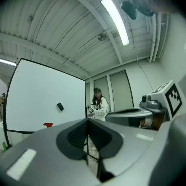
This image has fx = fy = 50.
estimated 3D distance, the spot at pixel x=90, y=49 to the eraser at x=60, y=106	179.2 cm.
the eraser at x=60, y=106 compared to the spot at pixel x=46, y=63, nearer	The eraser at x=60, y=106.
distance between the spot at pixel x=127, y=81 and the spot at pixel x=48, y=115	245.5 cm.
